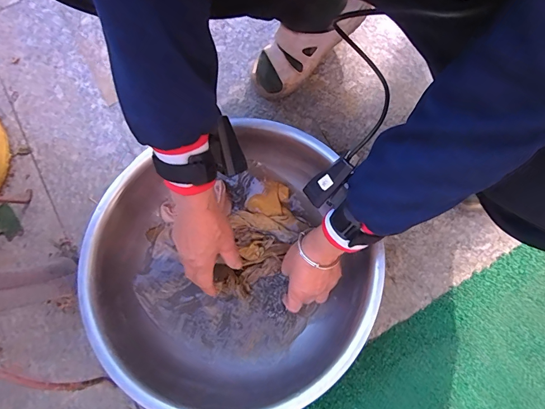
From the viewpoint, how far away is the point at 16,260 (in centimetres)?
61.3

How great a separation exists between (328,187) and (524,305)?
0.343 metres

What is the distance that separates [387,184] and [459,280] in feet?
1.045

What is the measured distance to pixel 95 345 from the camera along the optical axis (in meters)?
0.460

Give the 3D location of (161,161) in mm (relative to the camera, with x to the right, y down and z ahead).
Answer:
(-112, -45, 380)

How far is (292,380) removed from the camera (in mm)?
446

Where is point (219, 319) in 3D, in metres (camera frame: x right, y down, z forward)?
(-0.073, 0.166, 0.534)

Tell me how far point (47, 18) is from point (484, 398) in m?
0.962

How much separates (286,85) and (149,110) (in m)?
0.333

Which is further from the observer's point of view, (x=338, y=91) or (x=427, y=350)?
(x=338, y=91)

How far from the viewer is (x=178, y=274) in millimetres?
556

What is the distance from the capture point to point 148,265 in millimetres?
564

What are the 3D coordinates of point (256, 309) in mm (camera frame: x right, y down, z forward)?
(-20, 152, 534)

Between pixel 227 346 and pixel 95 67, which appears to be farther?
pixel 95 67

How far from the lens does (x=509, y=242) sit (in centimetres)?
53.1

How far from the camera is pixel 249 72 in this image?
2.115ft

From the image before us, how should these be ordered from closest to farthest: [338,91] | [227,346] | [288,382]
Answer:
1. [288,382]
2. [227,346]
3. [338,91]

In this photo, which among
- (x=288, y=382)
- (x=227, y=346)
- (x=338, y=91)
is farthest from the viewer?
(x=338, y=91)

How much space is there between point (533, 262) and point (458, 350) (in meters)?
0.177

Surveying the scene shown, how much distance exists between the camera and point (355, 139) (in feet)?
1.958

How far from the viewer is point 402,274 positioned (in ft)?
1.773

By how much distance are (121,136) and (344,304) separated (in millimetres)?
463
